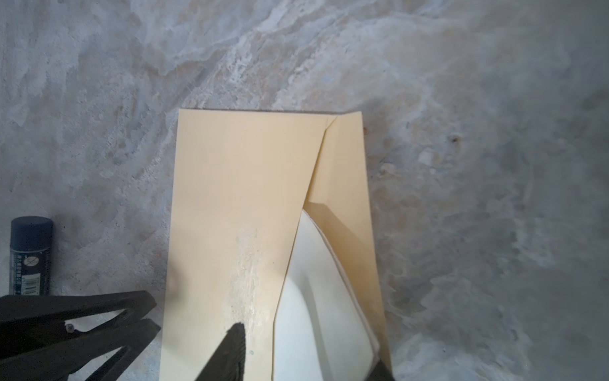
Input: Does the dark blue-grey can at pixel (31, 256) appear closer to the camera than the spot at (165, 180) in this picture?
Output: no
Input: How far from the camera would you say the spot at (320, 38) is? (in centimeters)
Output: 12.2 cm
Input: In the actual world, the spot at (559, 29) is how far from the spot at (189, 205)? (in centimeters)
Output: 19.3 cm
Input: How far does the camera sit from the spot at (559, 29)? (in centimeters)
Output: 9.3 cm
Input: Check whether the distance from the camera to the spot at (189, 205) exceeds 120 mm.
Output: yes
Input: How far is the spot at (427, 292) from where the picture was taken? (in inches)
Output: 4.1 in
